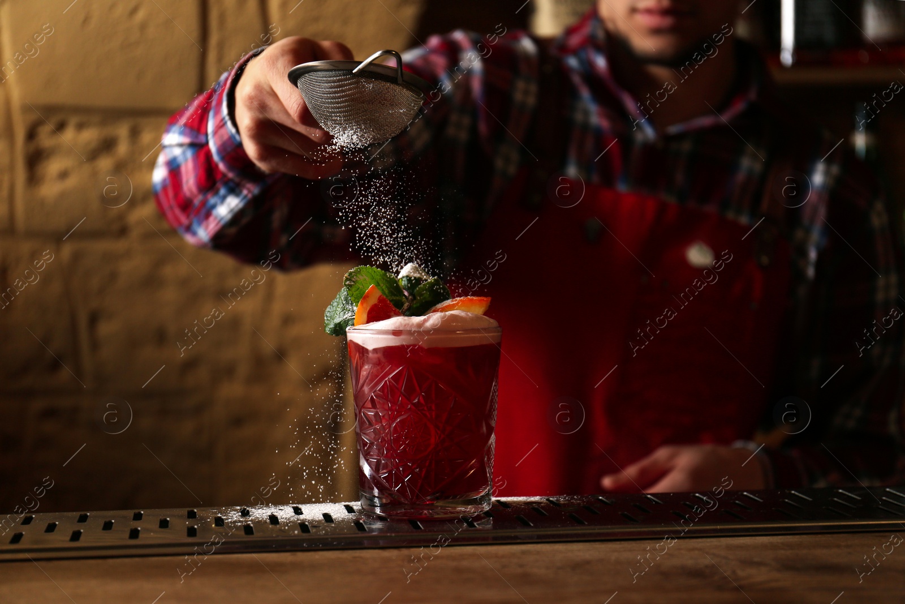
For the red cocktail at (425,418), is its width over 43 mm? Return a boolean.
True
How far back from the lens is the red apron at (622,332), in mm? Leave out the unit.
1001
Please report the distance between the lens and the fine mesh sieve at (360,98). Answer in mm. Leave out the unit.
719
